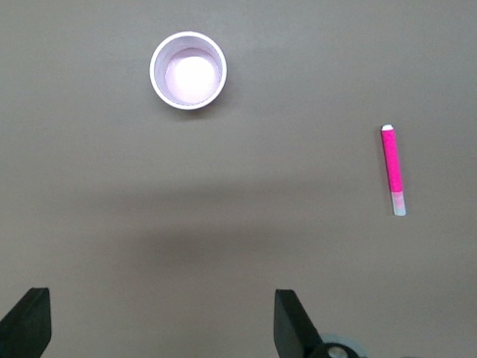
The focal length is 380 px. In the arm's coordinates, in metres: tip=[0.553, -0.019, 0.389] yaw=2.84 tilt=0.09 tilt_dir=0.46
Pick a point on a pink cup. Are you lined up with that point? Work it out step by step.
Pink cup: at (186, 71)
Where the gripper would land: (197, 157)
Gap right in the picture: about -0.013 m
Gap up in the picture: about 0.122 m
Picture right, in the arm's axes = (cos(yaw), sin(yaw)) = (cos(2.84), sin(2.84)) = (-0.955, 0.297)
Picture up, in the arm's axes = (-sin(yaw), cos(yaw)) = (-0.297, -0.955)
Move = gap right * picture right + gap up * picture up = -0.013 * (-0.955, 0.297) + 0.122 * (-0.297, -0.955) = (-0.024, -0.120) m
Goal = tip + move = (0.553, -0.019) + (-0.024, -0.120) = (0.529, -0.139) m
Length of the move = sqrt((-0.024)^2 + (-0.120)^2) = 0.122 m
Lined up (within 0.02 m)? 0.122 >= 0.02, so no
